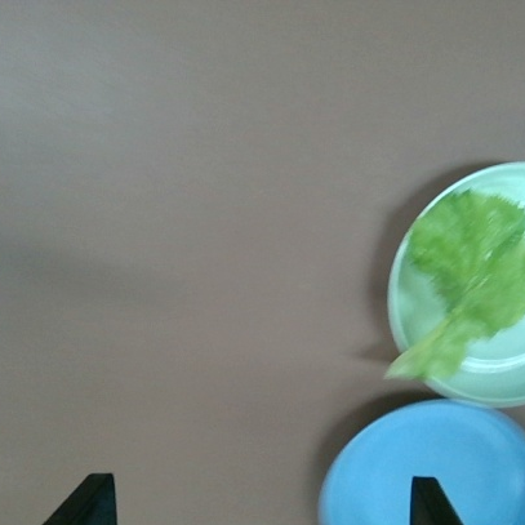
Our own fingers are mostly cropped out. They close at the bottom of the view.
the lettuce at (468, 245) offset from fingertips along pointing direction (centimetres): 24.1
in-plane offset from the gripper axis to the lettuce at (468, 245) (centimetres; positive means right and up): [+14.8, +9.7]
